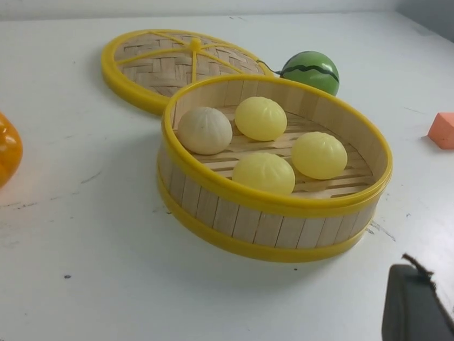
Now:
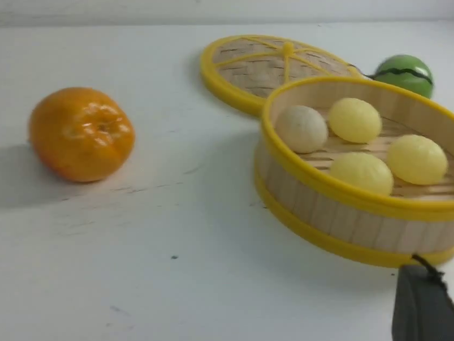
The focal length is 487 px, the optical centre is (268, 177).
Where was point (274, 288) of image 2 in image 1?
[178, 296]
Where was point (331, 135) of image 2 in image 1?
[237, 134]
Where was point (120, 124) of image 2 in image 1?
[6, 135]
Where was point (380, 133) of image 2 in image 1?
[286, 130]
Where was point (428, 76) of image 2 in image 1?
[334, 72]
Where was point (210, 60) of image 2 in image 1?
[112, 57]
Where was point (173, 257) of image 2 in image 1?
[66, 276]
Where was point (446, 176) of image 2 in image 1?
[347, 168]
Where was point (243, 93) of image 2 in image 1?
[147, 93]
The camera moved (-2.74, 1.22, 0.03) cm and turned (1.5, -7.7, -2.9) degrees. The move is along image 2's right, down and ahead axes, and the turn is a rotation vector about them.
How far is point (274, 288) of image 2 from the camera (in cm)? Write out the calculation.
In image 1: (178, 296)
Lens distortion: small
Without the rotation = (178, 296) rotated by (-1.5, 7.7, 2.9) degrees = (238, 305)
Parallax in x = 238 - 274 = -36 px
Pixels from centre = 238 - 268 = -30 px
Depth = (focal length * move right - pixels from centre * move ahead) / parallax = (487 * (-2.74) - (-30) * 0.03) / (-36) = (-1334.38 - (-0.9)) / (-36) = -1333.48 / (-36) = 37.0 cm
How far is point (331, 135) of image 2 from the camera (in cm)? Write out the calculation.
In image 1: (237, 134)
Lens distortion: small
Without the rotation = (237, 134) rotated by (-1.5, 7.7, 2.9) degrees = (304, 147)
Parallax in x = 304 - 331 = -27 px
Pixels from centre = 304 - 268 = 36 px
Depth = (focal length * move right - pixels from centre * move ahead) / parallax = (487 * (-2.74) - 36 * 0.03) / (-27) = (-1334.38 - 1.08) / (-27) = -1335.46 / (-27) = 49.5 cm
